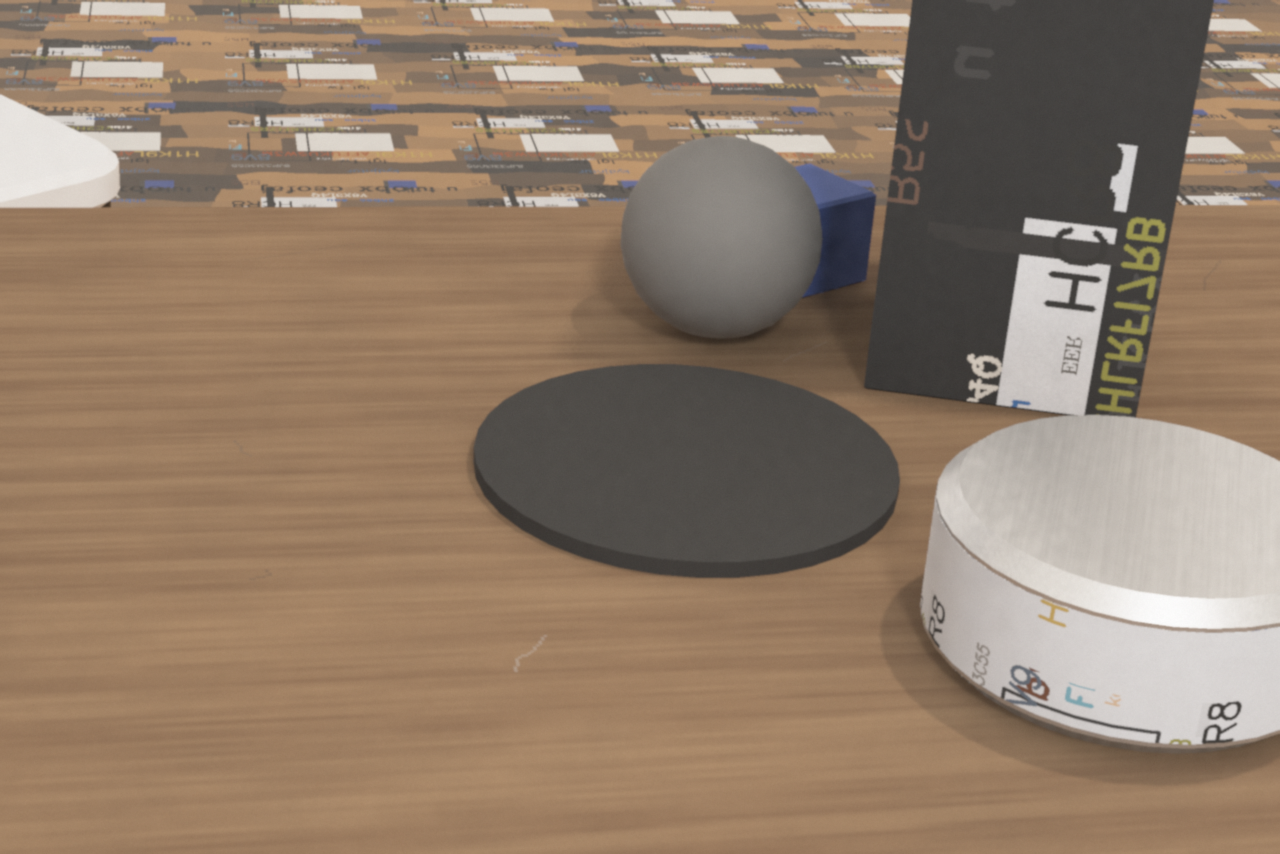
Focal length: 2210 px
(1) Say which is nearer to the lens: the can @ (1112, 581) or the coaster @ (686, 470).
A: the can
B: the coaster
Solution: A
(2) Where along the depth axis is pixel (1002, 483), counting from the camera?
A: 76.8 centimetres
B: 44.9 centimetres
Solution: B
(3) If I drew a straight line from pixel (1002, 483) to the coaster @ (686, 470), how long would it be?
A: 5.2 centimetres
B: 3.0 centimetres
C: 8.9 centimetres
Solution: C
